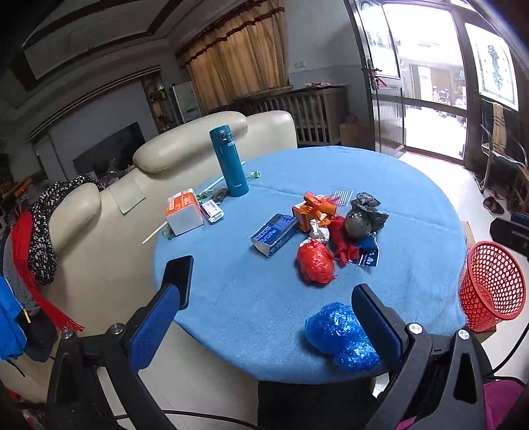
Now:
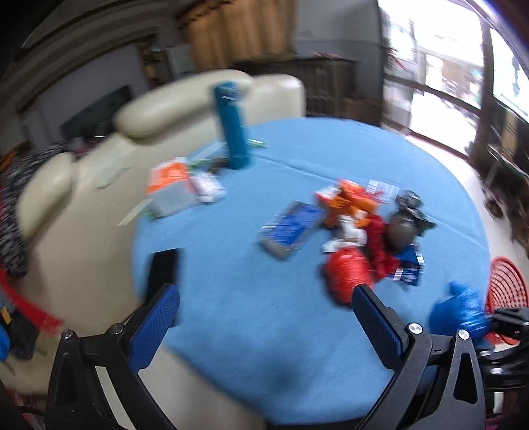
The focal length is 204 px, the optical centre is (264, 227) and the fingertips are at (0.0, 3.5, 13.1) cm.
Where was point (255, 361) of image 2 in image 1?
[244, 331]
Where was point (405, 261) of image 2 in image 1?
[364, 248]
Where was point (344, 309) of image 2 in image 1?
[313, 288]
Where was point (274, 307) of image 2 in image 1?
[261, 291]
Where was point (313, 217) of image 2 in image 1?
[289, 223]
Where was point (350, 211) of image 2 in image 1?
[316, 215]
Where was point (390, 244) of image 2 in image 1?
[348, 236]
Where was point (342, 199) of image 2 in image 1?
[307, 206]
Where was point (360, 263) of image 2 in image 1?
[322, 252]
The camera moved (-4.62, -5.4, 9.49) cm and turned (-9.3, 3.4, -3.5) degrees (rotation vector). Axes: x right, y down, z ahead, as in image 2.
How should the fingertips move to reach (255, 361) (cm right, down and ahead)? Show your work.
Match in image 1: (244, 331)
Lens distortion: too large to triangulate
Depth by eye ≈ 20.3 cm
Right of the camera ≈ -1.0 cm
Down from the camera ≈ 15.9 cm
From the fingertips = (right, down, depth) - fingertips = (-1.0, 15.9, 20.3) - (0.0, 3.5, 13.1) = (-1.0, 12.4, 7.2) cm
Is that point where the fingertips would close? no
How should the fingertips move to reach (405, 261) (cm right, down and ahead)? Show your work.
Match in image 1: (364, 248)
Lens distortion: too large to triangulate
Depth by eye ≈ 23.4 cm
Right of the camera ≈ 19.9 cm
Down from the camera ≈ 4.8 cm
From the fingertips = (right, down, depth) - fingertips = (19.9, 4.8, 23.4) - (0.0, 3.5, 13.1) = (19.9, 1.3, 10.3) cm
Is that point where the fingertips would close? no
